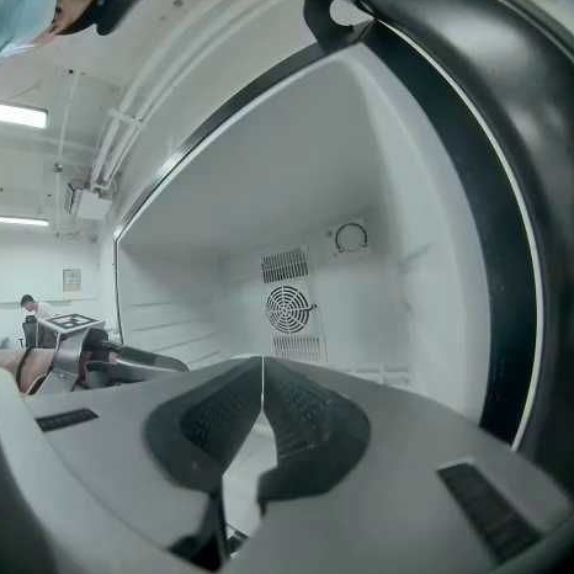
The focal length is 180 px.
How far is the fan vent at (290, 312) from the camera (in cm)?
30.1
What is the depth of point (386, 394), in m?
0.057
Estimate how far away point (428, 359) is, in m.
0.085
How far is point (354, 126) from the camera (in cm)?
10.1
